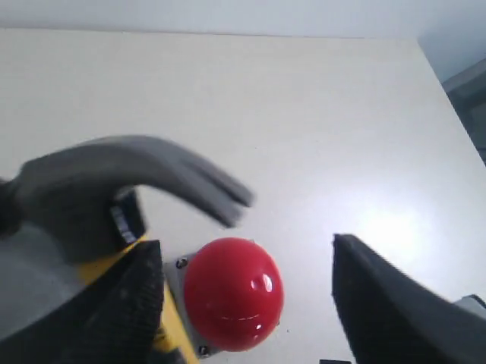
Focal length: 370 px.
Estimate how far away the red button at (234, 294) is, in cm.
30.6
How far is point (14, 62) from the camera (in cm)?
34.6
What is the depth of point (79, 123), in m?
0.35
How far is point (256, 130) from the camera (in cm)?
46.8
